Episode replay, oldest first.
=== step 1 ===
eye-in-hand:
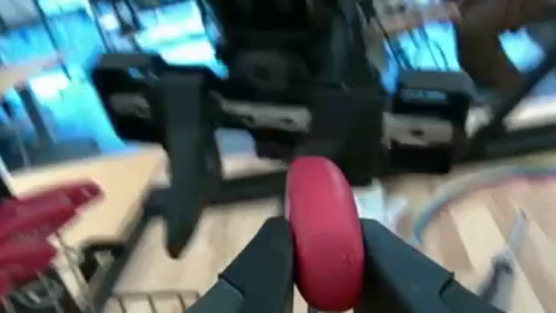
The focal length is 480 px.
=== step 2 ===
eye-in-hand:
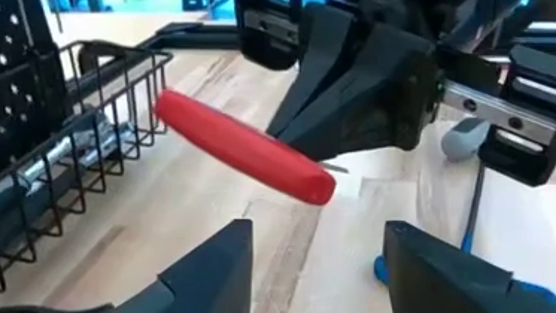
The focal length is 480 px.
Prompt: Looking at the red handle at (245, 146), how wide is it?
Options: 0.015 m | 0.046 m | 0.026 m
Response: 0.015 m

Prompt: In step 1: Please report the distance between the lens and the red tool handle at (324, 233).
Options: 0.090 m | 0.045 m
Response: 0.090 m

